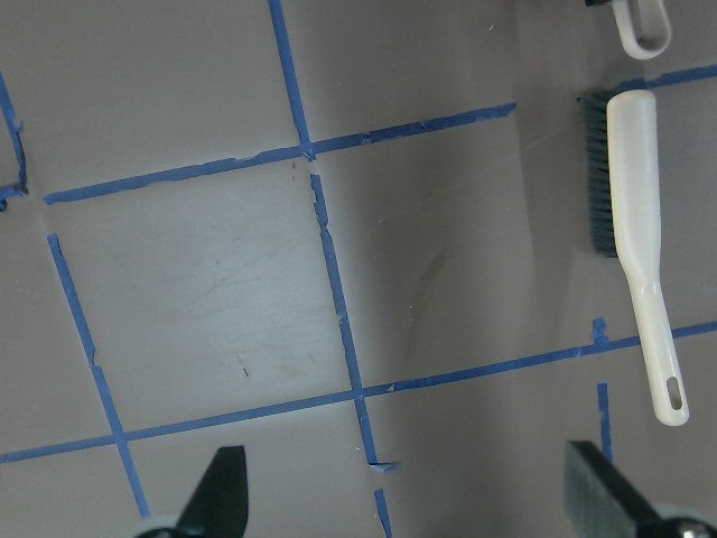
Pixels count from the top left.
Give me the in-plane correction for aiming the gripper at the brush handle at <631, 109>. Reply in plain English.
Answer:
The planar move that aligns the end effector with the brush handle at <631, 109> is 20.0 cm right and 15.8 cm up.
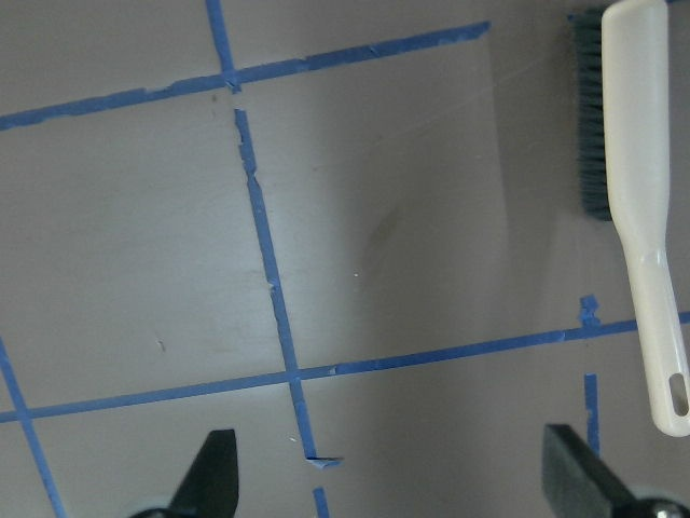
Give me the in-plane correction for aiming the gripper at the brush handle at <633, 24>. Reply in plain English.
Answer:
The planar move that aligns the end effector with the brush handle at <633, 24> is 15.4 cm right and 18.1 cm up.
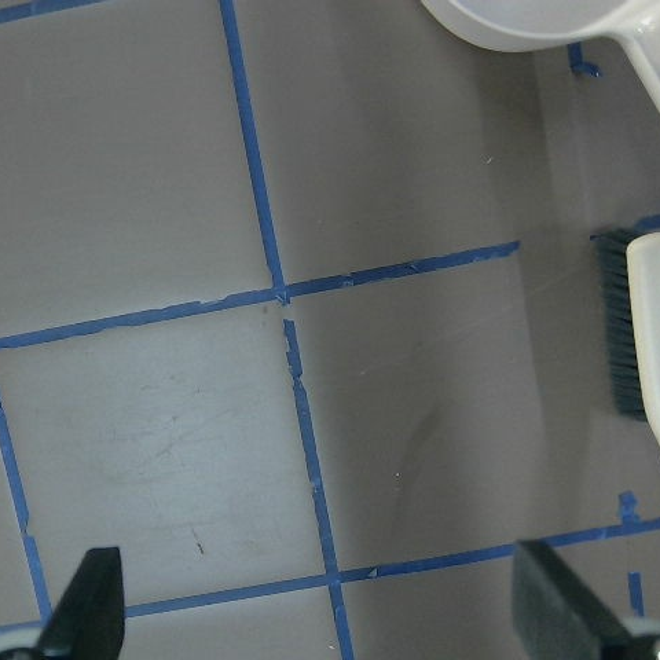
Give me the in-plane correction for aiming the gripper at the brush handle at <655, 255>. Reply in plain English.
Answer:
The planar move that aligns the end effector with the brush handle at <655, 255> is 25.6 cm right and 8.1 cm up.
